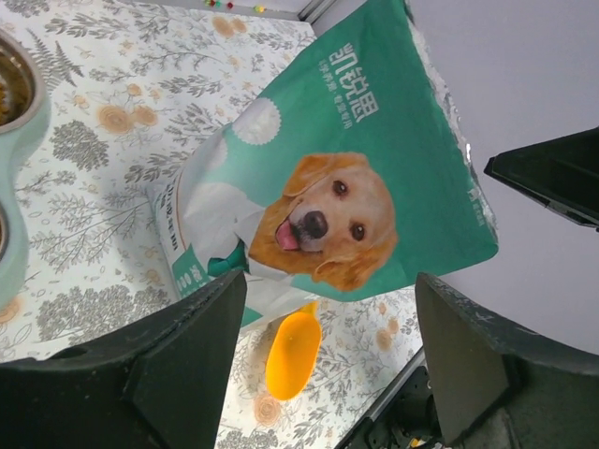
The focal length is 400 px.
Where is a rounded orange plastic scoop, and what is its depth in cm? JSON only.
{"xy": [298, 339], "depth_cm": 55.1}
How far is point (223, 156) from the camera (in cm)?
35.3
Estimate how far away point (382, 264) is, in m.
0.311
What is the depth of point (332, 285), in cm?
32.3
